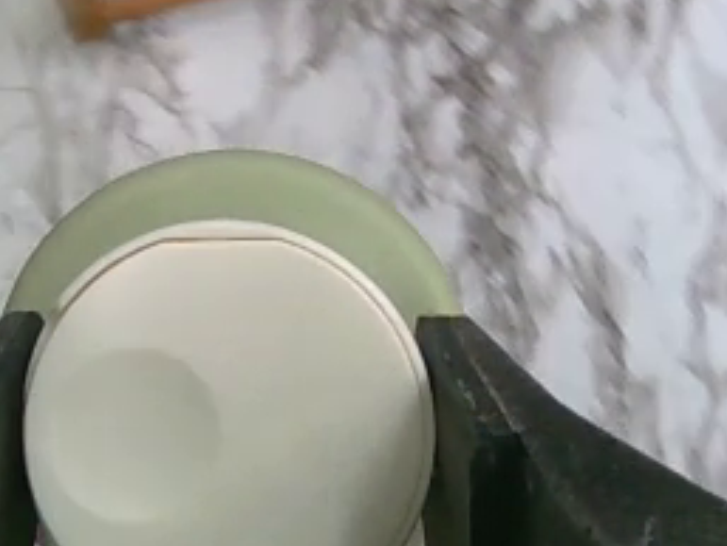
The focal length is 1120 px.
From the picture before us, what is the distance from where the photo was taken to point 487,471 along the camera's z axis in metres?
0.107

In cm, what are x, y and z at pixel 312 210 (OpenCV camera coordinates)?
(-0.7, -0.8, 14.1)

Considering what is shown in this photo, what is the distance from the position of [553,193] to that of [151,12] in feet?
0.773

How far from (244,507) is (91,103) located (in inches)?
17.51

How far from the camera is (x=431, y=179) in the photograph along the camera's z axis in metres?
0.590

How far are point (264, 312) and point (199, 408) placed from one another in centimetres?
1.3

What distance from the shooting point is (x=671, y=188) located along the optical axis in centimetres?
63.5

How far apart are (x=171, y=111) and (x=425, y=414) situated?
0.445 meters

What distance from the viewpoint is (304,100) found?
0.575 m

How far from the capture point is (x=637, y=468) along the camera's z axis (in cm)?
9.5

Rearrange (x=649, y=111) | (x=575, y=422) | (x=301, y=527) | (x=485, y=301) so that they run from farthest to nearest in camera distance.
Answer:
(x=649, y=111) → (x=485, y=301) → (x=301, y=527) → (x=575, y=422)

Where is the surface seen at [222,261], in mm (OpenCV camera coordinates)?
(-16, -1, 123)

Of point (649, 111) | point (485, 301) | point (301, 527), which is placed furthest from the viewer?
point (649, 111)

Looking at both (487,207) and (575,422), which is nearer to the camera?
(575,422)

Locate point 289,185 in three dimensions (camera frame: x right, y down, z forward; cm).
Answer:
(-1.0, -1.2, 14.6)

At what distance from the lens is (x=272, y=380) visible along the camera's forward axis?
0.126 meters

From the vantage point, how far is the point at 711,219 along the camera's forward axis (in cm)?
64.0

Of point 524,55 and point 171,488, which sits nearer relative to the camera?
point 171,488

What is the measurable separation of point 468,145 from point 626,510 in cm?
52.4

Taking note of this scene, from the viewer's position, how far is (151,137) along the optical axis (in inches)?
21.51

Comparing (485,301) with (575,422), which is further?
(485,301)

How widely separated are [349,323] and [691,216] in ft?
1.784

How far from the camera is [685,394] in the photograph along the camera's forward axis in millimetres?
617
